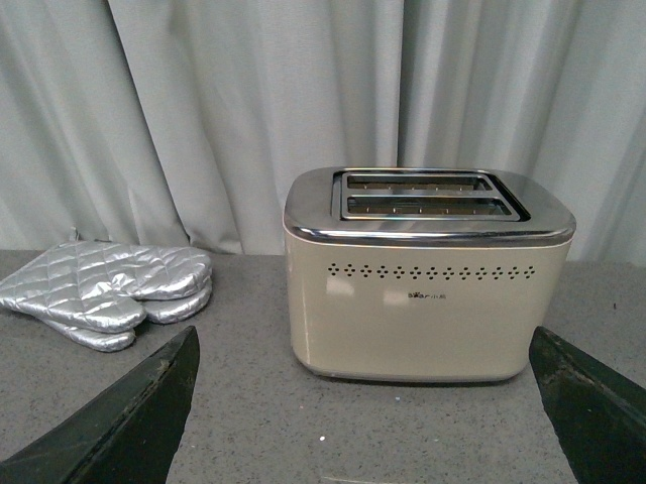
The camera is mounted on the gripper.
the toaster at x=429, y=277 depth (inches):
13.0
straight-line distance point x=458, y=378 to point x=623, y=69 (inches):
16.4
true distance point x=192, y=24 to the toaster at x=429, y=277 (inches):
16.1
estimated depth of point x=458, y=378 (inches):
15.5
which farther point x=507, y=218 vs point x=623, y=69:
point x=623, y=69
point x=506, y=293 camera depth (inches):
13.3
point x=192, y=24 camera range (inches):
18.8
camera depth of point x=271, y=441 (inches):
14.0
